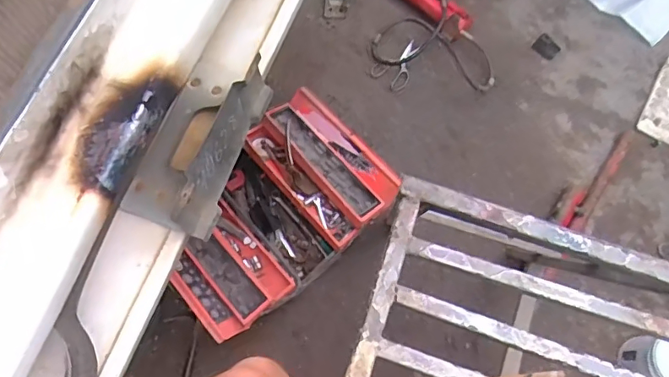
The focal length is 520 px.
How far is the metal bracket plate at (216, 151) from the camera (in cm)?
86.0
